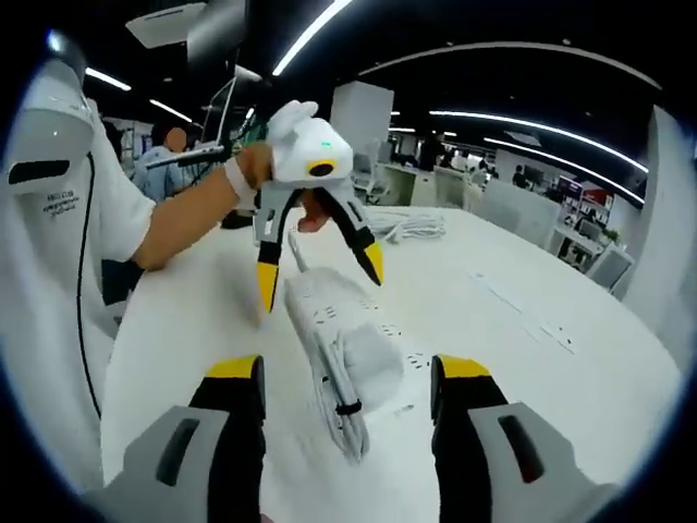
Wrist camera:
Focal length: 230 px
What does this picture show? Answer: In an office, a person in a white top holds a yellow-tipped gripper over a white table with white cables and power strips on it, while another gripper's jaws show at the bottom edge.
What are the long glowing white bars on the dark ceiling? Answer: Ceiling lights
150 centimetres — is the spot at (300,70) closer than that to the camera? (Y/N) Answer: N
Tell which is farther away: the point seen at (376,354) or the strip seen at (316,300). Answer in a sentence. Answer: In this photo, of the point seen at (376,354) and the strip seen at (316,300), the more distant one is the strip.
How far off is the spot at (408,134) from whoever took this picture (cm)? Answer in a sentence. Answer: From the viewpoint of this photo, the spot at (408,134) is 470.0 centimetres away.
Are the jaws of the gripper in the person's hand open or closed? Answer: Open
